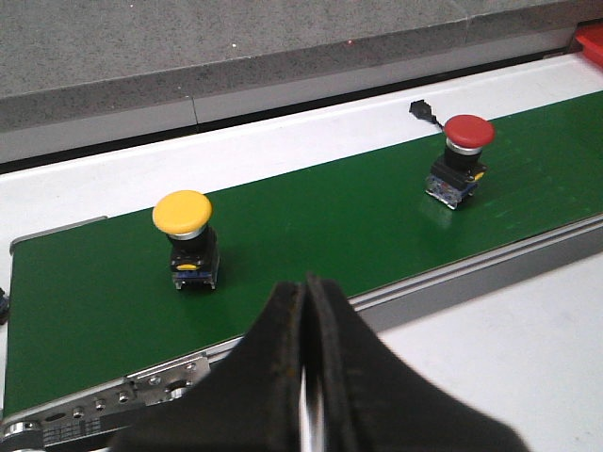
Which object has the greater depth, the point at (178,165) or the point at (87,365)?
the point at (178,165)
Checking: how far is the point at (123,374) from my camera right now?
roughly 30.5 cm
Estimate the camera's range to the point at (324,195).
roughly 41.8 cm
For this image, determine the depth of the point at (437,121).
roughly 60.3 cm
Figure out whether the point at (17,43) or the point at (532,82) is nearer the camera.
the point at (17,43)
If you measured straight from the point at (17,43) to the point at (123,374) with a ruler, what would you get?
roughly 45.6 cm
